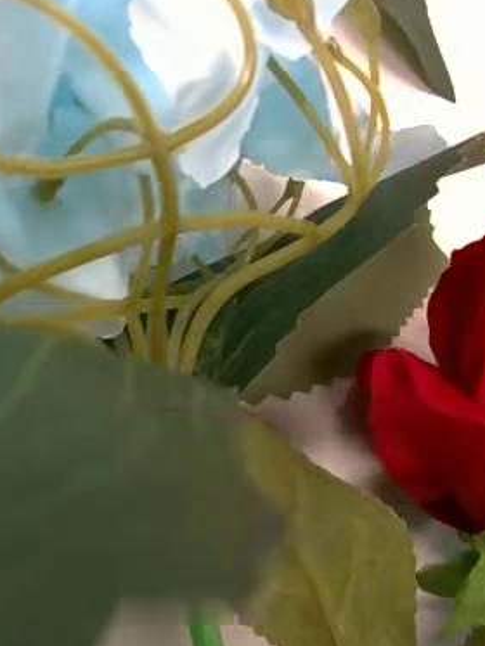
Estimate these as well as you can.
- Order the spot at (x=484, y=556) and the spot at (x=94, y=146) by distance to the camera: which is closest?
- the spot at (x=94, y=146)
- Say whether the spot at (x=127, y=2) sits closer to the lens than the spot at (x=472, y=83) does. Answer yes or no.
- yes
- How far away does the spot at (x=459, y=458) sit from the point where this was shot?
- 11.3 cm
